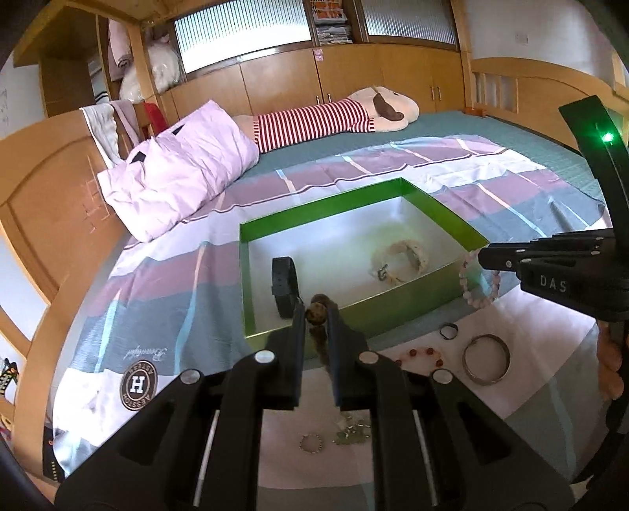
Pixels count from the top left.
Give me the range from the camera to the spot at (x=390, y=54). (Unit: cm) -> That's 100.7 cm.
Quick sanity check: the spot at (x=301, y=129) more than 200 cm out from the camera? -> Nope
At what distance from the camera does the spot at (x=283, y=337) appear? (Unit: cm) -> It's about 9.2 cm away.
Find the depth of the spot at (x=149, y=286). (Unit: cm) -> Depth: 39.1 cm.
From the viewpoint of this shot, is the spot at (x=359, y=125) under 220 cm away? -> Yep
